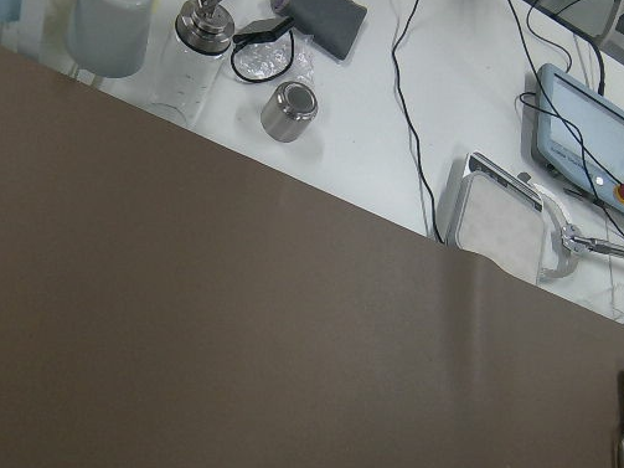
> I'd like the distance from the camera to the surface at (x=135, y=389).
422 millimetres
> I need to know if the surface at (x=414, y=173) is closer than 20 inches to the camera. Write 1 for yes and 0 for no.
0
